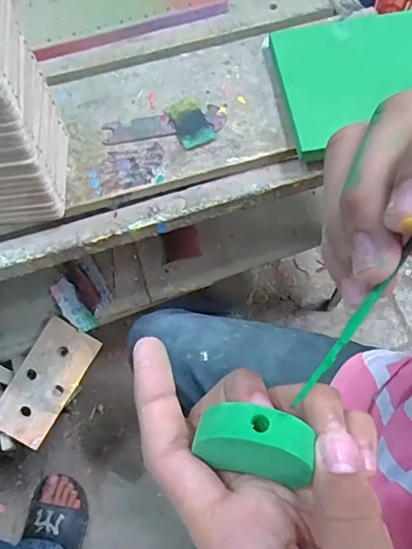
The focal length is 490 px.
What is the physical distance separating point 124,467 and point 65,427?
0.516 feet

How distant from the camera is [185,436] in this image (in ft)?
0.58

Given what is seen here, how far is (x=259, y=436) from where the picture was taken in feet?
0.50

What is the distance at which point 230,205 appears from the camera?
555 millimetres

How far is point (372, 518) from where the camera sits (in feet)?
0.47

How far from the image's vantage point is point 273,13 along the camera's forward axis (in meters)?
0.62

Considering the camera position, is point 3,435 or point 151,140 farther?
point 3,435

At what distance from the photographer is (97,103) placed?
58.5 centimetres

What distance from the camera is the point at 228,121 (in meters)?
0.56

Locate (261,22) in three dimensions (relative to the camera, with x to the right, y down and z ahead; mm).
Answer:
(70, -316, 615)

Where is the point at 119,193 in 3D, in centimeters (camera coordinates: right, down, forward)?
(-9.3, -8.7, 53.4)

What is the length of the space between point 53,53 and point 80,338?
16.35 inches

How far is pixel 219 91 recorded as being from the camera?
57.6cm

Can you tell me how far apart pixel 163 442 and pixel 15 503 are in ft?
3.28

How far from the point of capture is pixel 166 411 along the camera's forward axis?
0.18m

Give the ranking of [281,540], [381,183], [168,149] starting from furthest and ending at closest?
[168,149] > [281,540] > [381,183]

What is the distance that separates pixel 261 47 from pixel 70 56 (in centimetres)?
23.3

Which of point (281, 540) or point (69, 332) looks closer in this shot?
point (281, 540)

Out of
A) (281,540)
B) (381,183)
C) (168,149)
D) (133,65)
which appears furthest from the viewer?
(133,65)

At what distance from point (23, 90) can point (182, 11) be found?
0.904 ft

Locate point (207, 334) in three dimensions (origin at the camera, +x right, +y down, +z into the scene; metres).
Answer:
(0.002, 0.070, 0.565)

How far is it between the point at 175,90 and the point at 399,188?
515 mm
